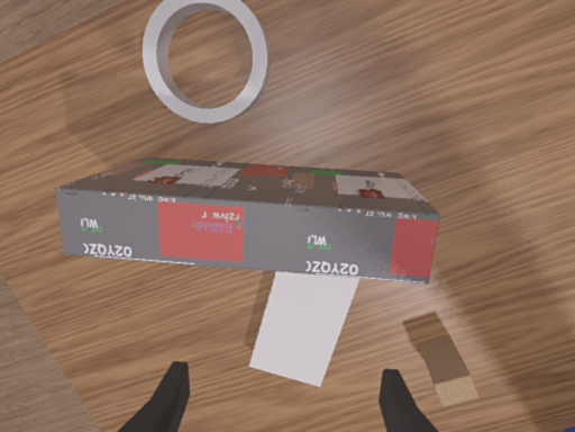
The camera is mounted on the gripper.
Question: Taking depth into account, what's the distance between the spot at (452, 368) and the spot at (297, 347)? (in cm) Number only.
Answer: 13.7

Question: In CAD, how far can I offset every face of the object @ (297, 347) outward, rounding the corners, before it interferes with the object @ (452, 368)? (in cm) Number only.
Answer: 8.0

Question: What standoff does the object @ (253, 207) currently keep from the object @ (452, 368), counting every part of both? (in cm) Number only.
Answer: 12.8

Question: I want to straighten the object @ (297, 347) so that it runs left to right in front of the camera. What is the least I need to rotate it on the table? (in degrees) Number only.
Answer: 75

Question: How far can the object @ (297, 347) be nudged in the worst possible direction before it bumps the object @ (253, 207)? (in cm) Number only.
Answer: 1.1

